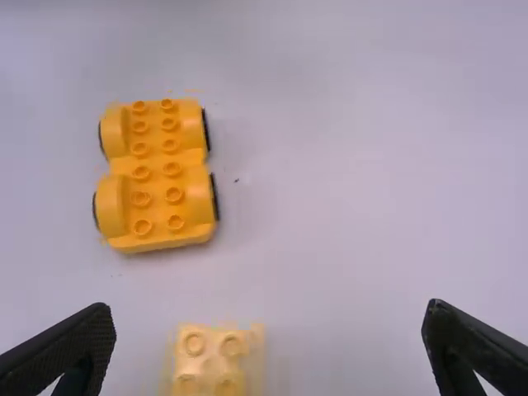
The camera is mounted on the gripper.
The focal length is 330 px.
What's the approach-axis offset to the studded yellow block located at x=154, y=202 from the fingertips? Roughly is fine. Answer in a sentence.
Counting only the direction the gripper points, the studded yellow block located at x=154, y=202 is ahead of the jaw tips by 0.08 m.

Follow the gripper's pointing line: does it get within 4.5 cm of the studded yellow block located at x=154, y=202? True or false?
false

